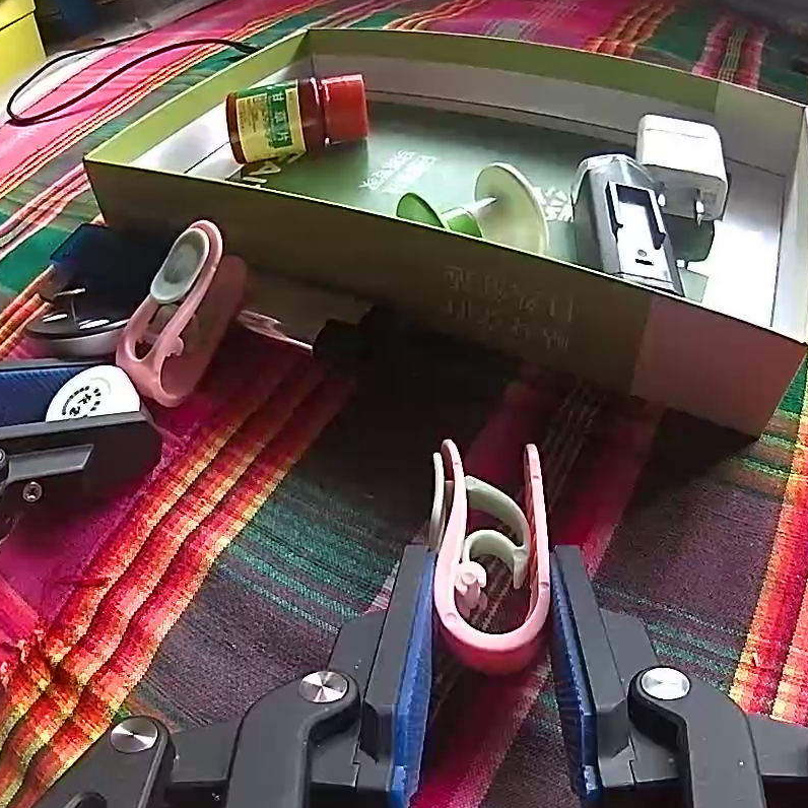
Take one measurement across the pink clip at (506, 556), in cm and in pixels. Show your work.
Actual size ≈ 2.1 cm
Edges: (436, 556), (548, 556)
Size in pixels = 548 - 436 = 112 px
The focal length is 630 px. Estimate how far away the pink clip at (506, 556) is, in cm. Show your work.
Distance from the camera = focal length × actual size / size in pixels = 630 × 2.1 / 112 = 11.8 cm
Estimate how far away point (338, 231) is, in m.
0.156
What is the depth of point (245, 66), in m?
0.239
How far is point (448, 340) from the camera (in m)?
0.170
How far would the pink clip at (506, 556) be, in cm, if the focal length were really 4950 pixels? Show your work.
Distance from the camera = focal length × actual size / size in pixels = 4950 × 2.1 / 112 = 92.8 cm
